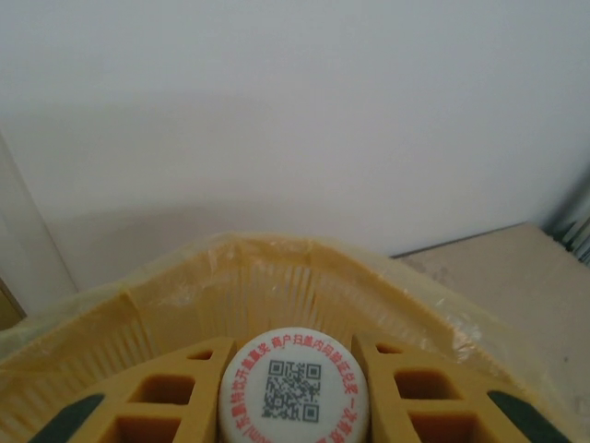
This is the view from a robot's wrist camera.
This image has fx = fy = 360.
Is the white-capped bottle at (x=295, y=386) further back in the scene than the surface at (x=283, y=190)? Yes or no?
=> no
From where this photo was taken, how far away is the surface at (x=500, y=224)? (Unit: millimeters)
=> It's roughly 738 mm from the lens.
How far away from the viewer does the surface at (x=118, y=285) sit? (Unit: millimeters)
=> It's 189 mm away.
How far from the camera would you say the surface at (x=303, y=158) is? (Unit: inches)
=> Maybe 17.4 in.
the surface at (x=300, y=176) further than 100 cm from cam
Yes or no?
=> no
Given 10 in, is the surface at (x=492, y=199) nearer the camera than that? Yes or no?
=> no
